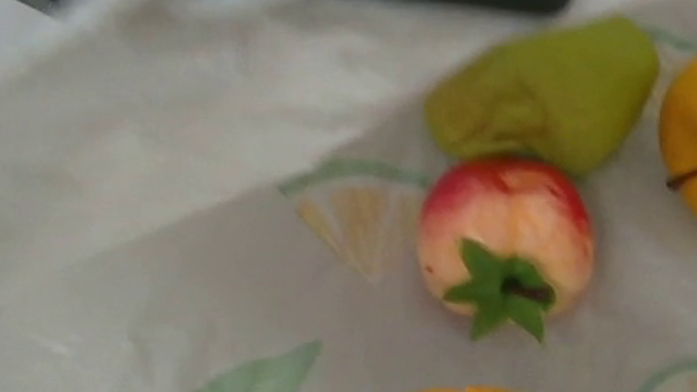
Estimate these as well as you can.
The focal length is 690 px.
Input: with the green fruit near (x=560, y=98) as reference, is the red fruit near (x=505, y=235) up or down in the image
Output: down
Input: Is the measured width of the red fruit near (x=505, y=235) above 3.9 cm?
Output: yes
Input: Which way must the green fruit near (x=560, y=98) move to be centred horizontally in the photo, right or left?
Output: left
